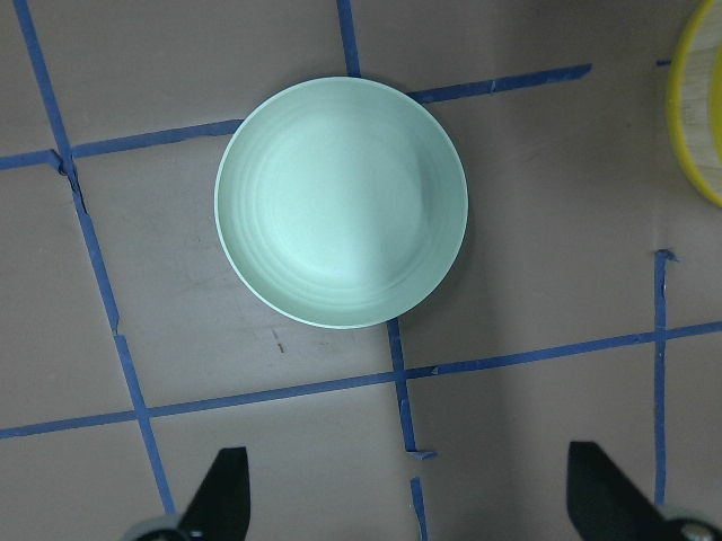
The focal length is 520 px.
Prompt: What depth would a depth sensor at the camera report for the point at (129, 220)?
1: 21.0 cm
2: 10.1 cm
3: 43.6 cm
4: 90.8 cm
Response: 3: 43.6 cm

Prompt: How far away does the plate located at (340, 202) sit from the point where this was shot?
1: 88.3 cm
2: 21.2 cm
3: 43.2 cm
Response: 3: 43.2 cm

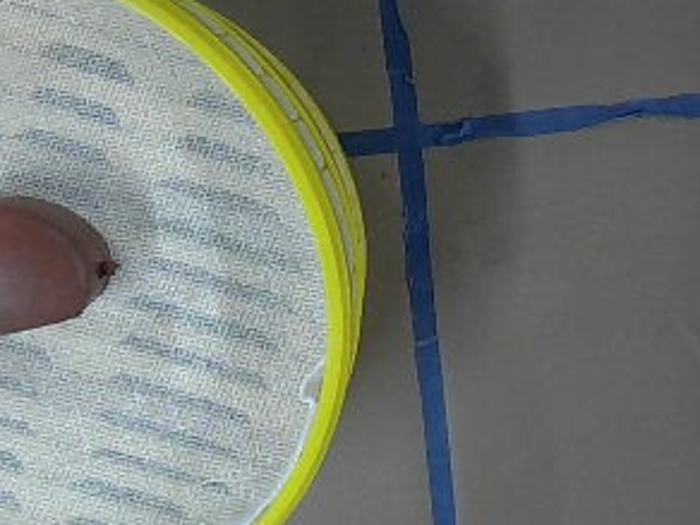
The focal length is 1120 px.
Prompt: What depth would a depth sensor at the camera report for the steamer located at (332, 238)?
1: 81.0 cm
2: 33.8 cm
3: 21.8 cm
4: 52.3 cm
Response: 2: 33.8 cm

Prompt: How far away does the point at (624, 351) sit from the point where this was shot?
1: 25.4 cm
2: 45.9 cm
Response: 2: 45.9 cm

